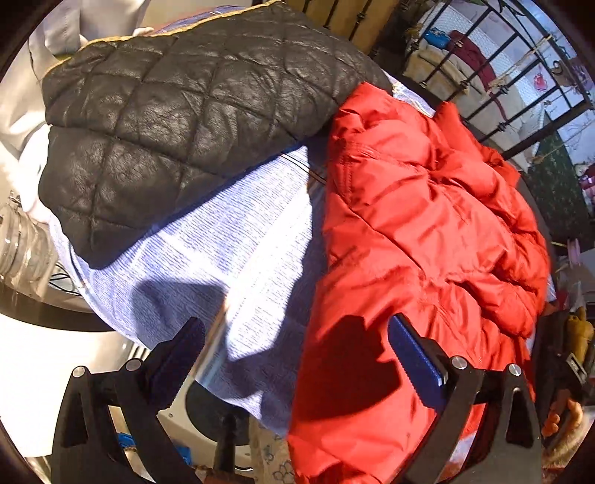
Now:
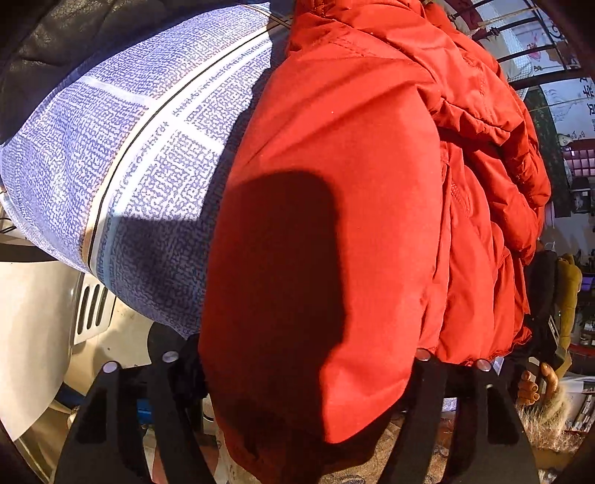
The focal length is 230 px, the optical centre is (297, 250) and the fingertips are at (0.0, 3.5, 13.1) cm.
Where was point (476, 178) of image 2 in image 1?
[468, 293]
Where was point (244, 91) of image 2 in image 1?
[295, 267]
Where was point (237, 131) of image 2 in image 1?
[292, 301]
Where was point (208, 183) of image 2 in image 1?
[275, 338]
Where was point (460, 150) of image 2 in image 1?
[451, 284]
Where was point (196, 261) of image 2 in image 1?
[269, 382]
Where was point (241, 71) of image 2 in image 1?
[291, 247]
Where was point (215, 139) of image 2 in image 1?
[278, 308]
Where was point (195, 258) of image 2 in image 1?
[268, 380]
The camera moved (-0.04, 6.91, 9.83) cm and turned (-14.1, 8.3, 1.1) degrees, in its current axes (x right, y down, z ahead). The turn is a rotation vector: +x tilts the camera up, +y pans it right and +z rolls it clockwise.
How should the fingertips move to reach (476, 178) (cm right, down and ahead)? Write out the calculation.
Match in image 1: (468, 293)
Lens distortion: too large to triangulate
Depth ≈ 18.8 cm
Right of the camera ≈ 19.8 cm
Down from the camera ≈ -8.0 cm
From the fingertips = (right, down, depth) - fingertips = (19.8, -8.0, 18.8) - (0.0, 3.5, 13.1) = (19.8, -11.5, 5.7) cm
Between the fingers? no
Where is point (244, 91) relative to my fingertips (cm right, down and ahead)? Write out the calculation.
Match in image 1: (295, 267)
Lens distortion: too large to triangulate
Depth ≈ 12.5 cm
Right of the camera ≈ -3.6 cm
Down from the camera ≈ -10.7 cm
From the fingertips = (right, down, depth) - fingertips = (-3.6, -10.7, 12.5) - (0.0, 3.5, 13.1) = (-3.6, -14.2, -0.6) cm
Between the fingers? no
